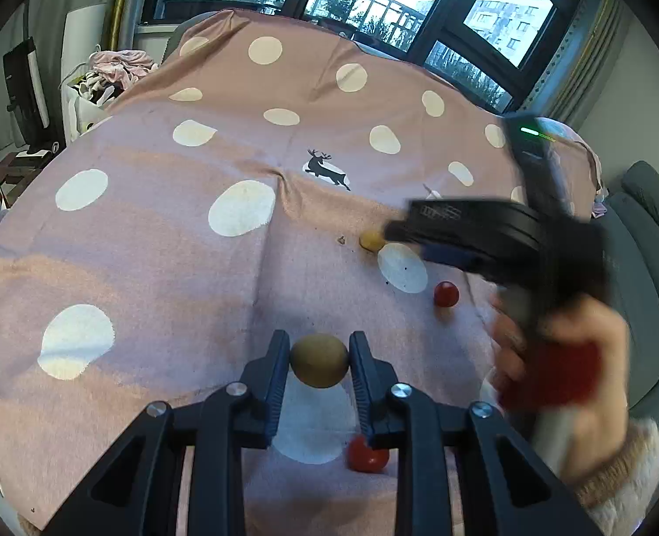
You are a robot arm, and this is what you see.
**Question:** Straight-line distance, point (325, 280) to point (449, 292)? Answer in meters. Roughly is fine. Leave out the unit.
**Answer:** 0.13

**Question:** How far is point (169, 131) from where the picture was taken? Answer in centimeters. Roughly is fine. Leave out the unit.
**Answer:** 29

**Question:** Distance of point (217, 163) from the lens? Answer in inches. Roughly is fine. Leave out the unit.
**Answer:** 11

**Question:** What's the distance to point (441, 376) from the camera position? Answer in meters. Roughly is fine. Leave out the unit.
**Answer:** 0.22

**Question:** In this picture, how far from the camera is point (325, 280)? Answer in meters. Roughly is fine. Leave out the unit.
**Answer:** 0.24

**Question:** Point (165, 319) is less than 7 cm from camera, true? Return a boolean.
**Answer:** false

